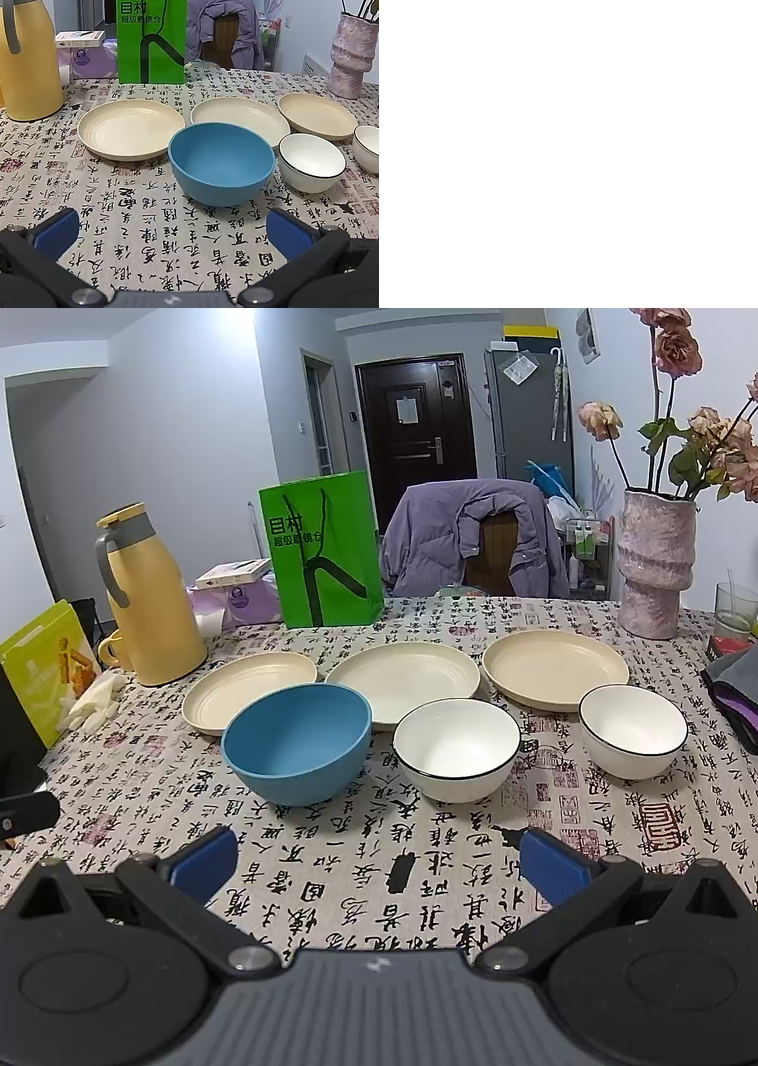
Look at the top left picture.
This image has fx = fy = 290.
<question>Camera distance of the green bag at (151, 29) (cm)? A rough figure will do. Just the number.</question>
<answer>68</answer>
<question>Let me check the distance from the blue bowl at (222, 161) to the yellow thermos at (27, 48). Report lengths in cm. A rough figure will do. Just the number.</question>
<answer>43</answer>
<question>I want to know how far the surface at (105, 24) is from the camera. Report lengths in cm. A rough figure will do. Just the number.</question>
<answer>444</answer>
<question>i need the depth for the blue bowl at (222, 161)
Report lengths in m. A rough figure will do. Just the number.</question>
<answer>0.47</answer>
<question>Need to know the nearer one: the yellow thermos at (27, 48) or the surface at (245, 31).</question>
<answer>yellow thermos at (27, 48)</answer>
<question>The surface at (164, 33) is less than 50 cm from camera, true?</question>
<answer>no</answer>
